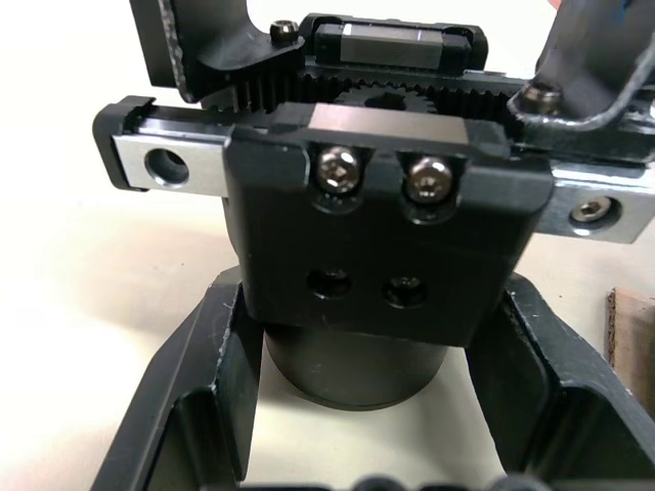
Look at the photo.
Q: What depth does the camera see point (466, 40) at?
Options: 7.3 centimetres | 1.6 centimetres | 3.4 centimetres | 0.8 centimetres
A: 7.3 centimetres
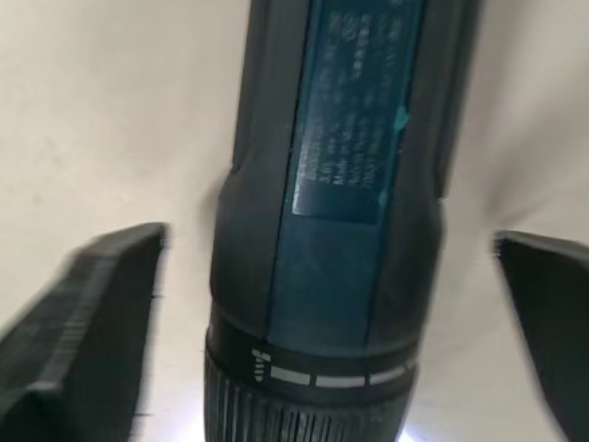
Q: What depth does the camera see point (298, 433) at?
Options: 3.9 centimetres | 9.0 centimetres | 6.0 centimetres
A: 9.0 centimetres
